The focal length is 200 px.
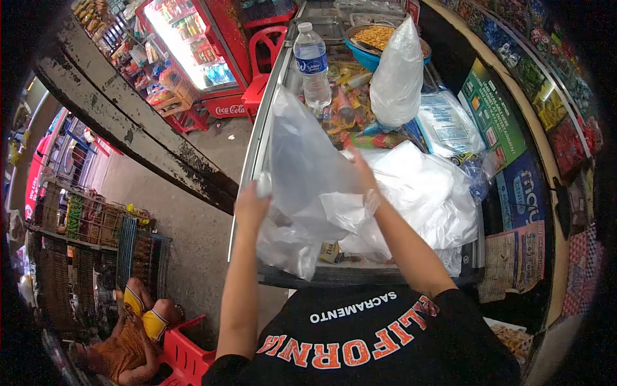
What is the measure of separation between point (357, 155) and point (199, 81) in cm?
168.7

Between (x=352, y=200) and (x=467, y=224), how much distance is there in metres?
0.322

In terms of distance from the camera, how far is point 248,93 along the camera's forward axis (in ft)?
4.425

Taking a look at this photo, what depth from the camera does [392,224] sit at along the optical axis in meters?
0.295

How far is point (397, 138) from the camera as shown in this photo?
0.624m

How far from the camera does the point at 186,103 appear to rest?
1.314 meters

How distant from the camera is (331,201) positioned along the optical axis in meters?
0.265

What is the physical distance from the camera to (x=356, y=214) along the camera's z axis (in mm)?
269

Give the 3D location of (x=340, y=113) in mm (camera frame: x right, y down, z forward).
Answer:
(116, -295, 657)

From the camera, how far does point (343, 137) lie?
660 mm

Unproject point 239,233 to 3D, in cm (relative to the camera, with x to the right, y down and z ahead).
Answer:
(-12.4, 6.7, 33.8)

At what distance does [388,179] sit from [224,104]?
1699 millimetres

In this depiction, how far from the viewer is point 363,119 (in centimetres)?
66.2

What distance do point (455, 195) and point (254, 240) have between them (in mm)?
449

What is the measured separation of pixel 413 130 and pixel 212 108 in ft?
5.960

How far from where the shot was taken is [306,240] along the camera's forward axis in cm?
38.7

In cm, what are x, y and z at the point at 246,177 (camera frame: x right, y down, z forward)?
(-16.2, -4.8, 50.3)
